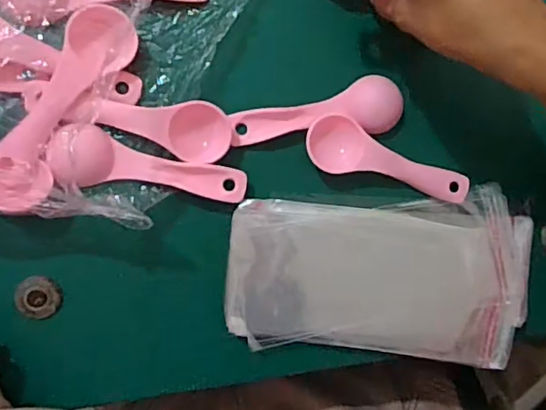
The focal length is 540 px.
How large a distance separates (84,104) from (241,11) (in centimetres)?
10.7

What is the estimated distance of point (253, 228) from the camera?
33.1cm

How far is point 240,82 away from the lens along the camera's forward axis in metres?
0.336

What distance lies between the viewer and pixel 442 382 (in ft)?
1.542

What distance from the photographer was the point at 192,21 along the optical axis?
1.088 feet

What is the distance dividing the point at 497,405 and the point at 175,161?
386 mm

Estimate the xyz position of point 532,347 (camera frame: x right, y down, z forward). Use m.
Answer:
(0.266, 0.147, 0.534)

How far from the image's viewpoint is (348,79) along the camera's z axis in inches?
13.54

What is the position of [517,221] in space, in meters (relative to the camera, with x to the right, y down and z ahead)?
(0.165, 0.011, 0.351)

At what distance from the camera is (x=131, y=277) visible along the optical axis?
1.158ft

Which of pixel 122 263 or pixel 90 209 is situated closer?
pixel 90 209

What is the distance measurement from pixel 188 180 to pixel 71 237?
0.078 m

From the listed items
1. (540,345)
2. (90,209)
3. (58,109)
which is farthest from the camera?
(540,345)

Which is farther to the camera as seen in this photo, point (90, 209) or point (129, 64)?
point (129, 64)

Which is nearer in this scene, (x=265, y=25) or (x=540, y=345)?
(x=265, y=25)

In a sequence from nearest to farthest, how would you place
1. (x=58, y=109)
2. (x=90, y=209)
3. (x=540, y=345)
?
(x=90, y=209)
(x=58, y=109)
(x=540, y=345)

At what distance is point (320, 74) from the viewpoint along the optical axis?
0.342m

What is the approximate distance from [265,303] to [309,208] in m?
0.065

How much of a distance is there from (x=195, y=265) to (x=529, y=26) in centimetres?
23.5

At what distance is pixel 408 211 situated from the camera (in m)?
0.349

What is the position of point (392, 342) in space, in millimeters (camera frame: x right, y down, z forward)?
(79, 90, 352)

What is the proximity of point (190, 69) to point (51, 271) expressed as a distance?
147mm

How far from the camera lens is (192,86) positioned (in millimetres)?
334
